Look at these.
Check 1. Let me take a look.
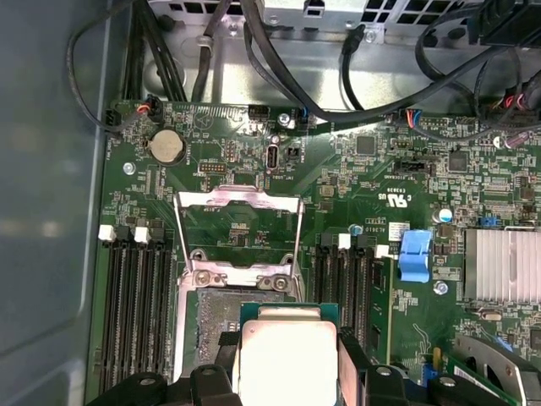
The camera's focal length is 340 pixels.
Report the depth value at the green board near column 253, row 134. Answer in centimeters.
20.8 cm, roughly.

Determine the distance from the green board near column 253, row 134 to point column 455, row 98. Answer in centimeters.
roughly 13.8 cm

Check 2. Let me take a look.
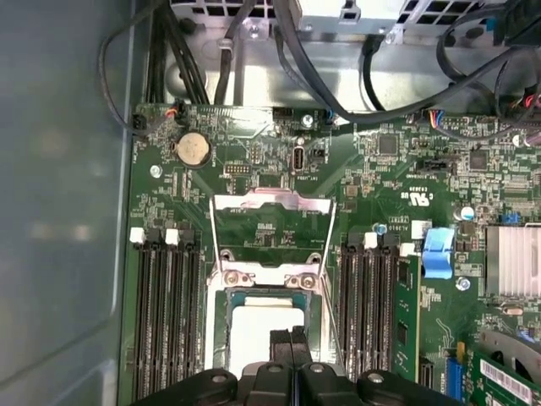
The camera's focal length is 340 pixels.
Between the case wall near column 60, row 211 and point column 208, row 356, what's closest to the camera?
The case wall near column 60, row 211 is the nearer one.

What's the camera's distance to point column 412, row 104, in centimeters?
Approximately 20.5 cm.

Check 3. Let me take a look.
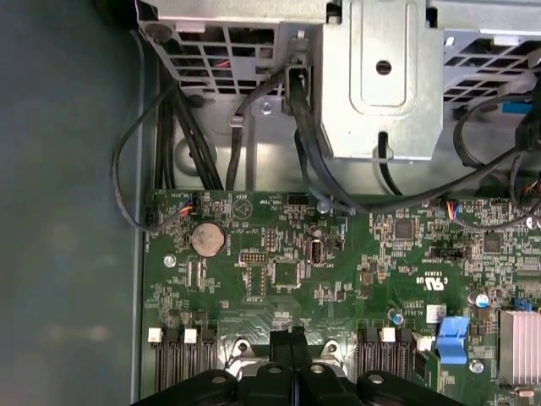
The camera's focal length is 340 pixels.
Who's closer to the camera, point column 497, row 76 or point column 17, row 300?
Going with point column 17, row 300.

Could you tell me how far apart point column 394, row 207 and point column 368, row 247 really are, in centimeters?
Somewhere around 3.0 cm.

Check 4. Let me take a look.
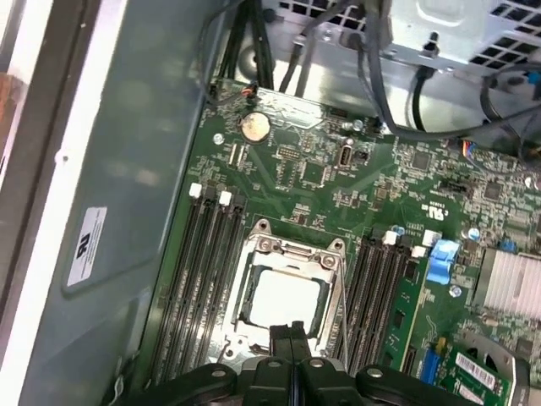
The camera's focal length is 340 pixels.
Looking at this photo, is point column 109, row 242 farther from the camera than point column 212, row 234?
no

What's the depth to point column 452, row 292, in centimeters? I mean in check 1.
The depth is 20.2 cm.

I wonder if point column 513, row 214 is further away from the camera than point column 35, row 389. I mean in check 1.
yes

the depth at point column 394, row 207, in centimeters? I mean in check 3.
Maybe 20.3 cm.

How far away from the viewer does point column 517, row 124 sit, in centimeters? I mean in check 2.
I'd estimate 19.8 cm.

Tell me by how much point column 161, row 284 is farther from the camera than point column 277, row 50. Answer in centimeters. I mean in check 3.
About 5.2 cm.

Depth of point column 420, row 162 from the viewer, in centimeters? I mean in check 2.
21.2 cm from the camera.

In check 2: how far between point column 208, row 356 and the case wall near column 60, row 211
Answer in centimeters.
11.9 cm

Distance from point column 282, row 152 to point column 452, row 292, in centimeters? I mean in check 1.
My estimate is 13.4 cm.

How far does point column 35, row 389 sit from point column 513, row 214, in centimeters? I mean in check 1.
That's roughly 28.1 cm.

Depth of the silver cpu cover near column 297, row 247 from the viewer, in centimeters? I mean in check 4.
It's 23.4 cm away.

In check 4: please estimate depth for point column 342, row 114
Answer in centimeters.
23.8 cm.

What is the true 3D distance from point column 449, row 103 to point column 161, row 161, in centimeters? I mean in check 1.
About 19.1 cm apart.

